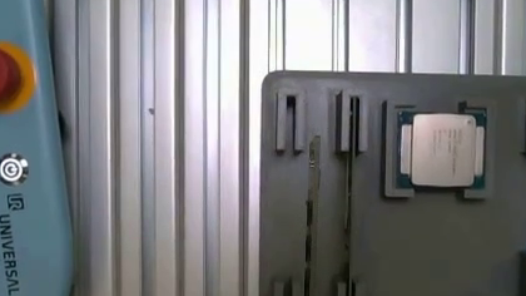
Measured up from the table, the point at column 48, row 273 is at 1.4 in.
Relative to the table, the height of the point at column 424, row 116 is 0.9 in.
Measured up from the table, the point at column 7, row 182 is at 1.6 in.
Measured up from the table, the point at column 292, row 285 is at 1.0 in.
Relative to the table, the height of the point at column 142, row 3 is 0.0 in.
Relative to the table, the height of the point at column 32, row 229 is 1.5 in.
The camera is 12.1 in above the table.
